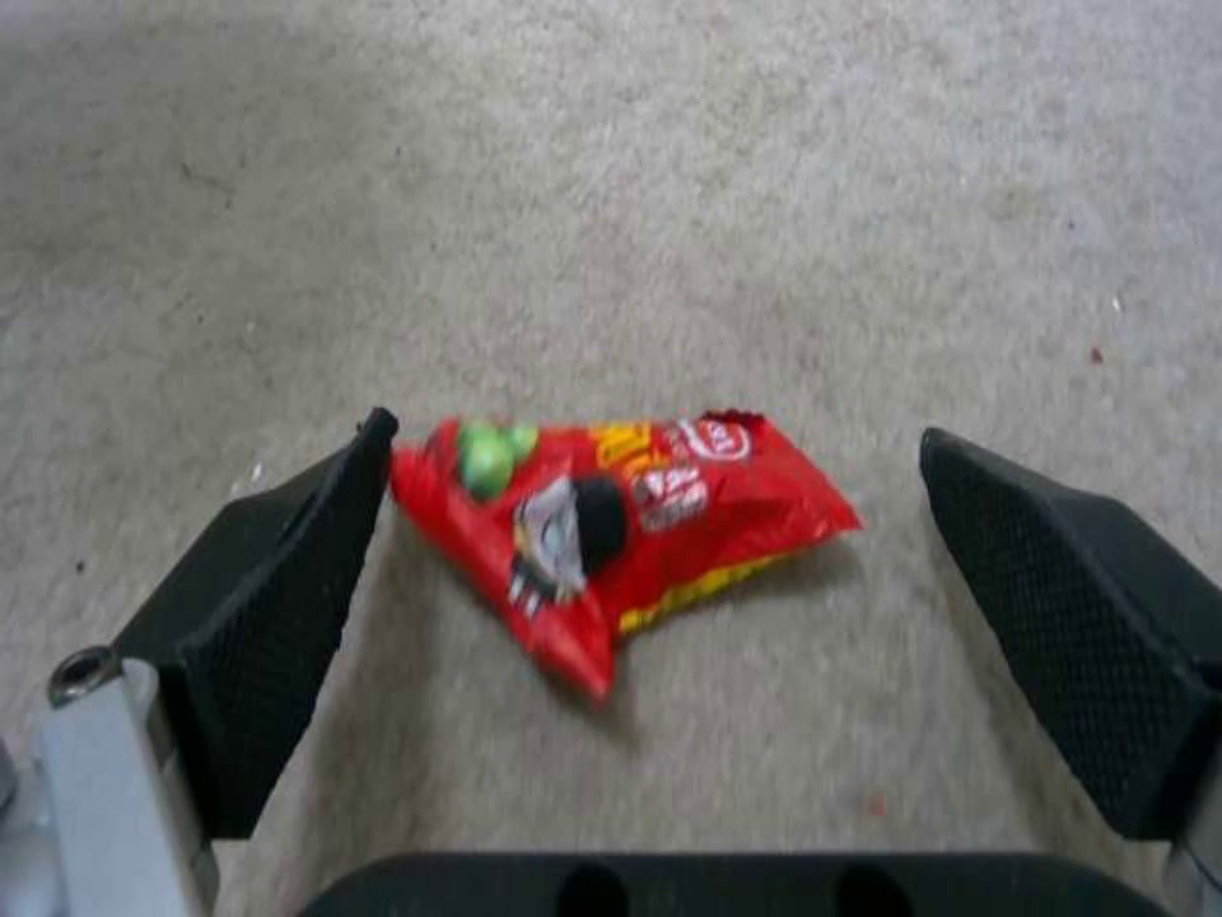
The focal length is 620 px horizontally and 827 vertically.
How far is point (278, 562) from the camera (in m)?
0.082
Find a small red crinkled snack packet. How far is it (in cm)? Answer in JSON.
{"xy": [635, 521], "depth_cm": 10.6}
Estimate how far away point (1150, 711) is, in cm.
7.1
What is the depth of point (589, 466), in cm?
11.0
